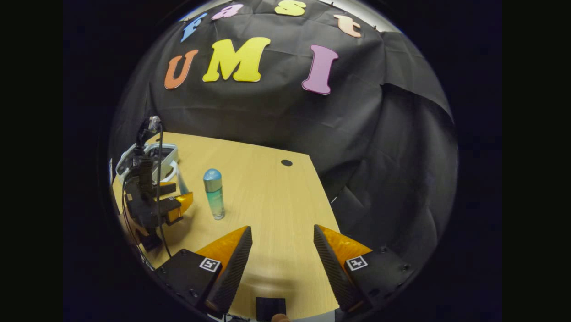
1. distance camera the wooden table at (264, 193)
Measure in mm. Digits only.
453
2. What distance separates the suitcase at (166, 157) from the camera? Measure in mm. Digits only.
374
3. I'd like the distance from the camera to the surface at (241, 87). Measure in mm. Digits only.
610
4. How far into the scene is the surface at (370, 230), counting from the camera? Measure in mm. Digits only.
774
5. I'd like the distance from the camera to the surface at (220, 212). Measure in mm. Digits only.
301
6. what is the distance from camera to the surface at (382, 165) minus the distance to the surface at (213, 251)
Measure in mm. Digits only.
670
